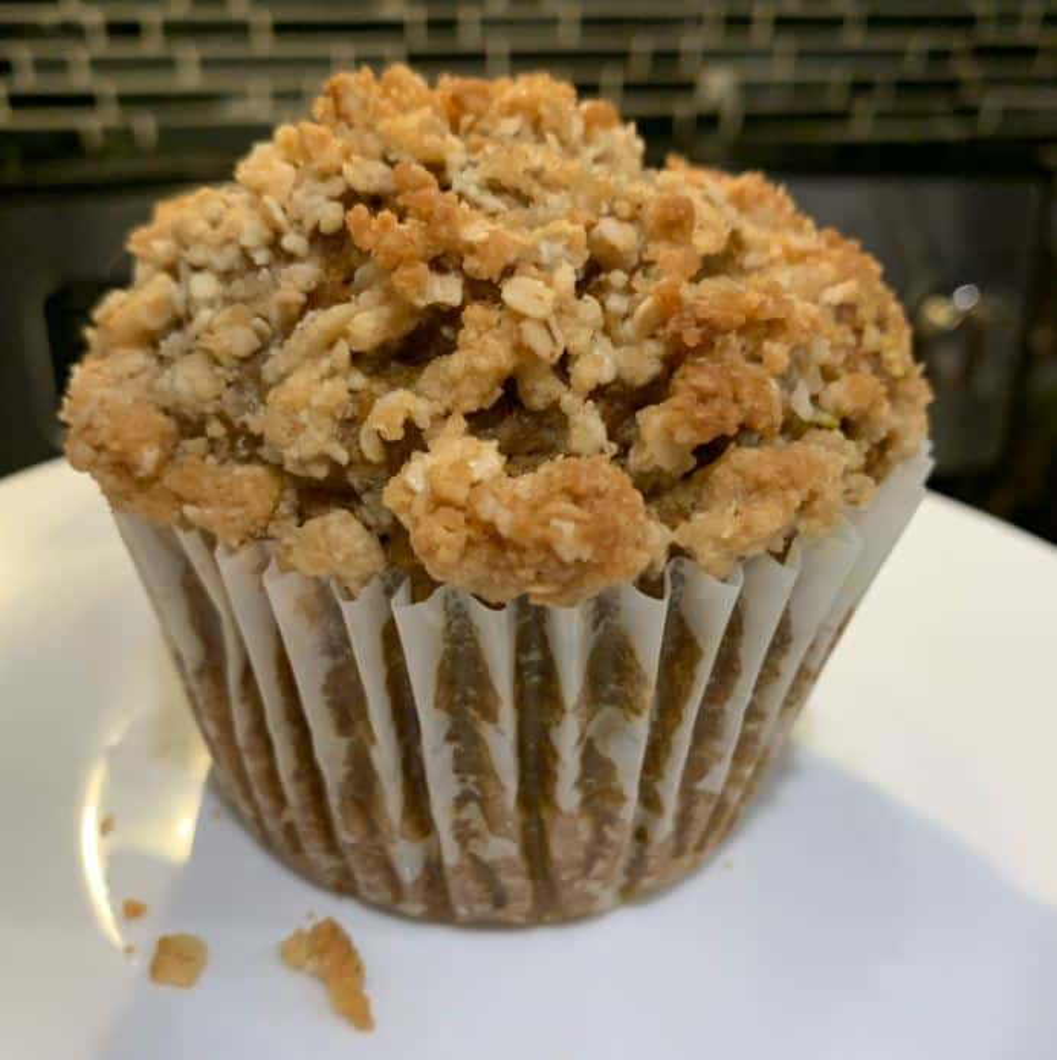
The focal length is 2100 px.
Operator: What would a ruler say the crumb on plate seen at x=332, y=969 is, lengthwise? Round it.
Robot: I'd put the crumb on plate seen at x=332, y=969 at 1cm.
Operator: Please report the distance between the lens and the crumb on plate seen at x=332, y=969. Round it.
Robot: Roughly 19cm.
